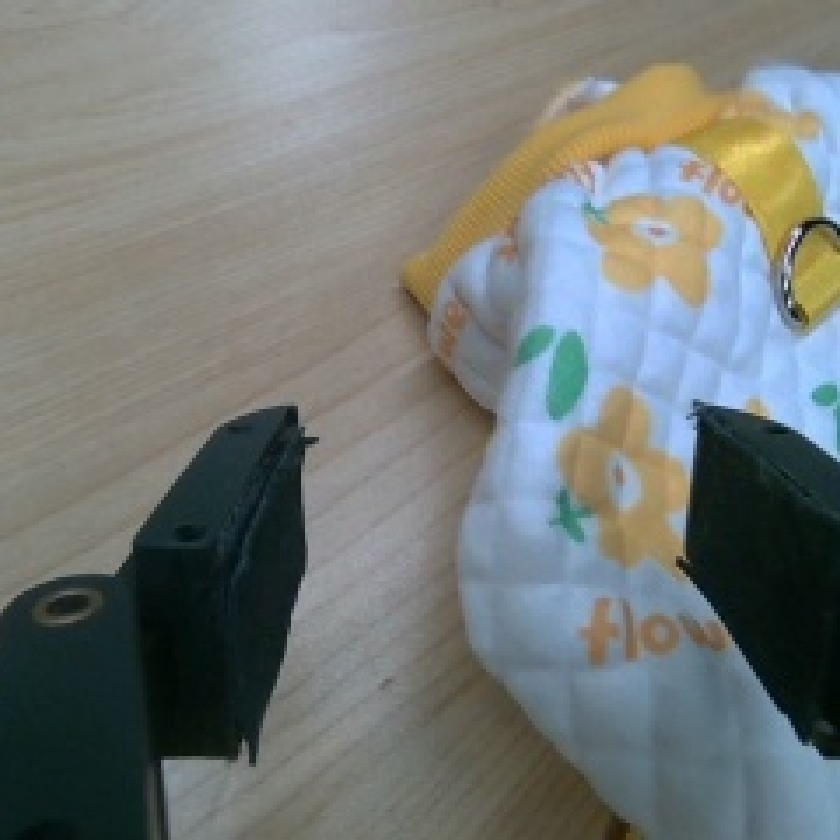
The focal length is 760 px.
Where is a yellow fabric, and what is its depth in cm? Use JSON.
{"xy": [659, 106], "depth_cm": 17.3}
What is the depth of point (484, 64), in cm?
24.3
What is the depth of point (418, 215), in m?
0.206
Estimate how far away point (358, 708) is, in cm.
14.2
